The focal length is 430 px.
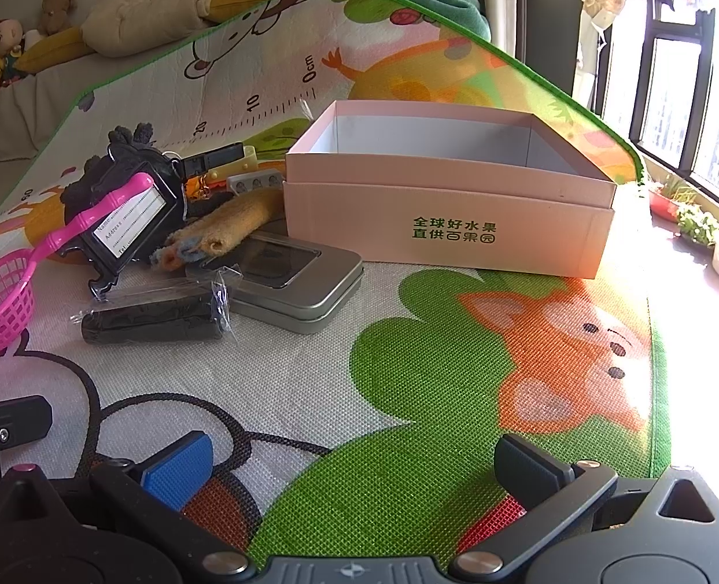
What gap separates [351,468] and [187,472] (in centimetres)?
6.3

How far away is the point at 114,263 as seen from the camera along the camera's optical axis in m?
0.24

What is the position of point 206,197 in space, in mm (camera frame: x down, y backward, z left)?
(-81, -339, 126)

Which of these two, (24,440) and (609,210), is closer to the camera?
(24,440)

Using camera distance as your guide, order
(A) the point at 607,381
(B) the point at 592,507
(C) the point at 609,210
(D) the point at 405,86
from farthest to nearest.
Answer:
(D) the point at 405,86 → (C) the point at 609,210 → (A) the point at 607,381 → (B) the point at 592,507

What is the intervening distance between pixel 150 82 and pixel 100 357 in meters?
0.74

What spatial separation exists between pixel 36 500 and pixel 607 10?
5.906 feet

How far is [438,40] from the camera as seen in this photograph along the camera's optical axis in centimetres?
48.6

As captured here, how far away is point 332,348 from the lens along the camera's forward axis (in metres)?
0.20

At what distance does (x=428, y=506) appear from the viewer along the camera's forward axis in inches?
5.23

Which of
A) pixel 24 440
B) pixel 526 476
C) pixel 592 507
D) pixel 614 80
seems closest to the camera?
pixel 592 507

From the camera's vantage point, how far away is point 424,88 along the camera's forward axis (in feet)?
1.60

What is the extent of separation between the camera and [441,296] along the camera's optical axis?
23.8cm

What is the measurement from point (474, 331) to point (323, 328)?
76mm

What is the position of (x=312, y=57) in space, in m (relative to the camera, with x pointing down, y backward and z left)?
(-0.339, -0.554, 0.065)

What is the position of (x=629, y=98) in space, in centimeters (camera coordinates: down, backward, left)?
(-156.2, -262.5, -208.3)

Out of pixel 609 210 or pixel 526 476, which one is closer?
pixel 526 476

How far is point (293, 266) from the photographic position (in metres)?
0.23

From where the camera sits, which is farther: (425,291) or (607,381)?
(425,291)

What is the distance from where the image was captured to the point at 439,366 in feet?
0.63

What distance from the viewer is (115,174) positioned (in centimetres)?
23.6

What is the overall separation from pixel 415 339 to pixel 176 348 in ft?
0.39

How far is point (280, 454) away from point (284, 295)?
0.276 feet
